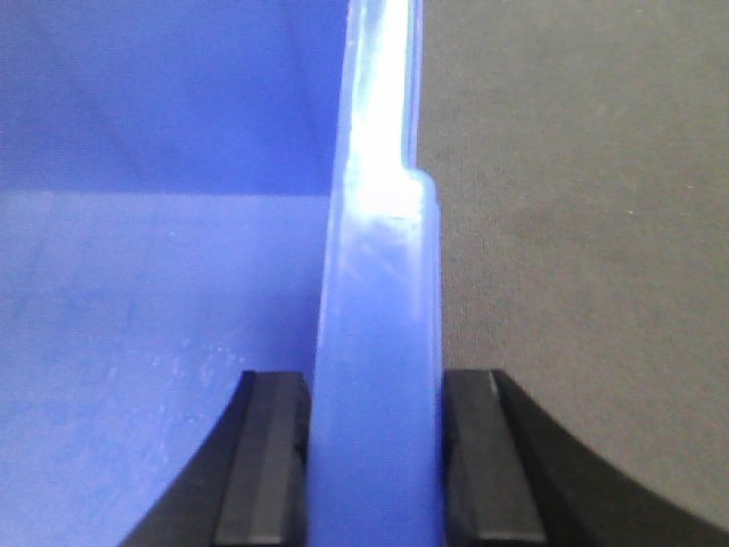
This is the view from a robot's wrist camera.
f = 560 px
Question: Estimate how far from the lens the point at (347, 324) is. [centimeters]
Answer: 10.6 centimeters

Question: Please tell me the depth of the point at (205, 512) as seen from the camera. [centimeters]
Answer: 7.4 centimeters

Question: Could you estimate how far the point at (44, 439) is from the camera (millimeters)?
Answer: 269 millimeters

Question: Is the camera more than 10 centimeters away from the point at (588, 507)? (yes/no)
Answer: no

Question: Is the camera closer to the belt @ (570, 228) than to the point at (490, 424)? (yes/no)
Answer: no

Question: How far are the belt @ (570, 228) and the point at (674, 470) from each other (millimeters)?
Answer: 189 millimeters

